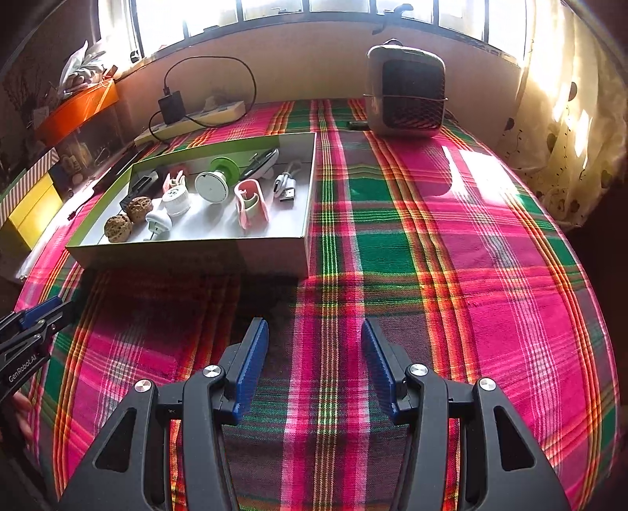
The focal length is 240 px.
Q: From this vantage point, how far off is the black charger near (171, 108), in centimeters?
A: It's roughly 35.9 cm from the lens.
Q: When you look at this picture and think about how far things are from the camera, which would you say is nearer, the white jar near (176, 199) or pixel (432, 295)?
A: Looks like pixel (432, 295).
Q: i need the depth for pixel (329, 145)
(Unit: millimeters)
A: 271 mm from the camera.
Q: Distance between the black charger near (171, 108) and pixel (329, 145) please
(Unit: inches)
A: I'd say 14.5 in.
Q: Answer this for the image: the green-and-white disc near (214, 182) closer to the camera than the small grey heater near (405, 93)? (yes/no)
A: Yes
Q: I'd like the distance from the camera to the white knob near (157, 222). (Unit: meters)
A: Depth: 0.170 m.
